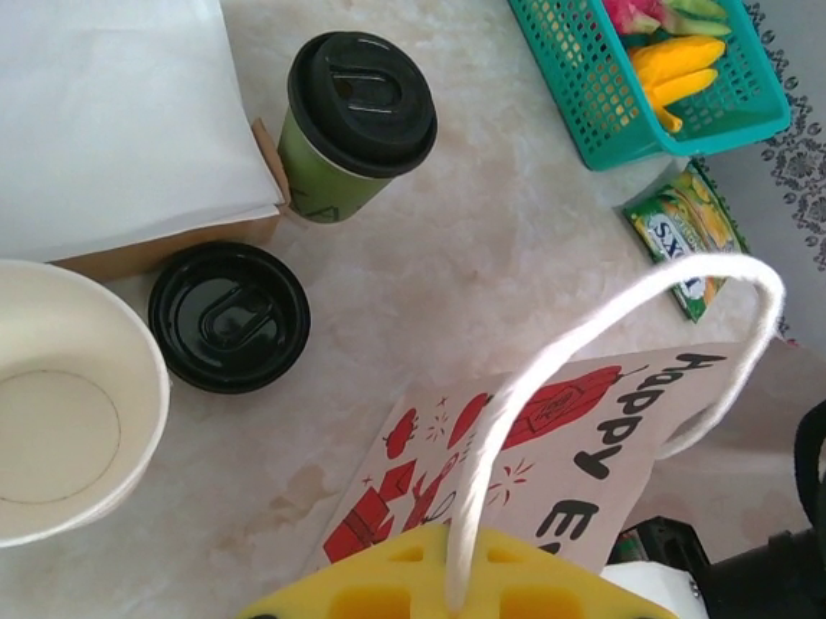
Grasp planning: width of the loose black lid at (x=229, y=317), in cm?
Looks like 8.9 cm.
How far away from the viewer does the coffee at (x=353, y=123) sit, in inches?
Roughly 11.8 in from the viewpoint.
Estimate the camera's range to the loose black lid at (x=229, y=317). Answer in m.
The loose black lid at (x=229, y=317) sits about 0.346 m away.
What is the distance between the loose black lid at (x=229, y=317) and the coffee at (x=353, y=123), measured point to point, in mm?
Approximately 139 mm.
